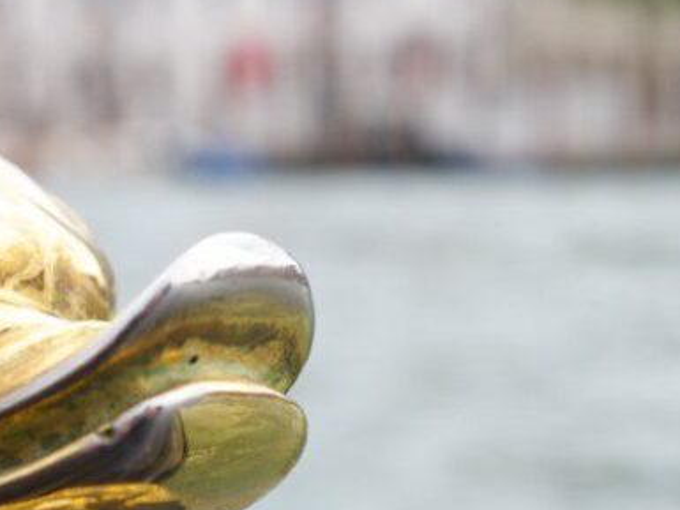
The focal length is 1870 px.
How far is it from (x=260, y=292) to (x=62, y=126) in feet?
98.6

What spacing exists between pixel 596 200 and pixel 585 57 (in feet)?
82.2

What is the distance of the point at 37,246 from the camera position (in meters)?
0.48

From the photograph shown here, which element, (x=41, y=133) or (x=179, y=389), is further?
(x=41, y=133)

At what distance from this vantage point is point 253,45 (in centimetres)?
3352

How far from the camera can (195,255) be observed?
390 mm

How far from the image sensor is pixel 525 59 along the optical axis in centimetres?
3248

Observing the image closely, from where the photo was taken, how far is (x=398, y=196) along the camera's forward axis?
8770mm

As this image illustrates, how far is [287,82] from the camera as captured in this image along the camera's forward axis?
34.3 m

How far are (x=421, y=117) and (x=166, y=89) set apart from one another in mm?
8833

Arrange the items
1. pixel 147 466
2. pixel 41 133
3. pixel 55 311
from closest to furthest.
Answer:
pixel 147 466
pixel 55 311
pixel 41 133

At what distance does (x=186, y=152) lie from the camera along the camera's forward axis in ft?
79.8

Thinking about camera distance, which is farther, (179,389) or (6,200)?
(6,200)

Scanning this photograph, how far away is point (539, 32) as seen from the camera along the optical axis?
32.7 meters

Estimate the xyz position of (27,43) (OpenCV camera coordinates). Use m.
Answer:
(-4.70, -3.18, 28.08)

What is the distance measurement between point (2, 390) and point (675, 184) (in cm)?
1088

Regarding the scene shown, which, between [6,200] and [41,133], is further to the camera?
[41,133]

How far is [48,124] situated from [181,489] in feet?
92.6

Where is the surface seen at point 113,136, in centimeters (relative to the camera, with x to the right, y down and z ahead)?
(-360, -188, 2971)

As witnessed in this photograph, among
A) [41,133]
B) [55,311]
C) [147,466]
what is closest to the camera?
[147,466]

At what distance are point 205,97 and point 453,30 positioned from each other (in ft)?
16.0

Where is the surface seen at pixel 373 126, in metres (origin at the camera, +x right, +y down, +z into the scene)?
(0.45, -1.77, 25.92)

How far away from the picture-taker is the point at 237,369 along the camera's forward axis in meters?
0.41
